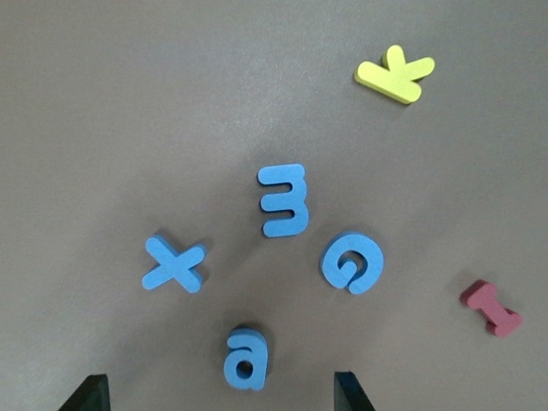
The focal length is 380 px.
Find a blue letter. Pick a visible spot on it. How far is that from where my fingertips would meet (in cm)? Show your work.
Where the fingertips would meet: at (222, 378), depth ≈ 16.4 cm
Blue letter: at (248, 346), depth ≈ 21.0 cm
Ahead = object depth − fingertip depth = 21.0 − 16.4 = 4.6 cm
Right of the fingertips ≈ 1.2 cm
Down from the fingertips ≈ -0.1 cm
Straight-line distance = √(ahead² + right² + down²) = √(4.6² + 1.2² + (-0.1)²) = 4.8 cm
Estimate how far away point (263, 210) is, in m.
0.204
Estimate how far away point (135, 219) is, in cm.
20.5
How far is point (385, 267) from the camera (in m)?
0.209
